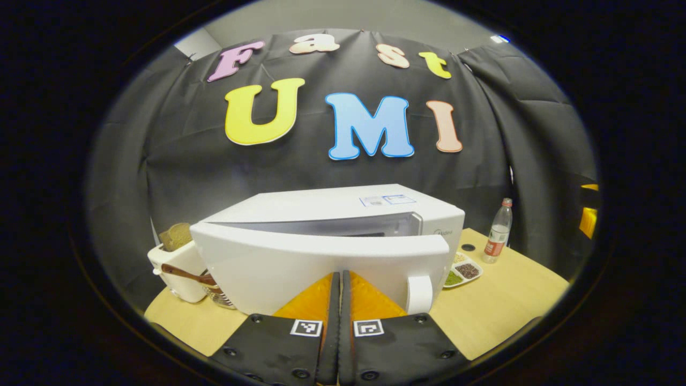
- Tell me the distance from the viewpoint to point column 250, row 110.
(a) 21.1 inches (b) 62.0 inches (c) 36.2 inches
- (a) 21.1 inches
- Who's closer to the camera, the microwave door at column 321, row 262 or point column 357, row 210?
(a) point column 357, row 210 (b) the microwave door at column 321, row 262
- (b) the microwave door at column 321, row 262
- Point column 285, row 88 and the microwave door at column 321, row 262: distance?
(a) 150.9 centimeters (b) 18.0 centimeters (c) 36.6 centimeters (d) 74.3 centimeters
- (d) 74.3 centimeters
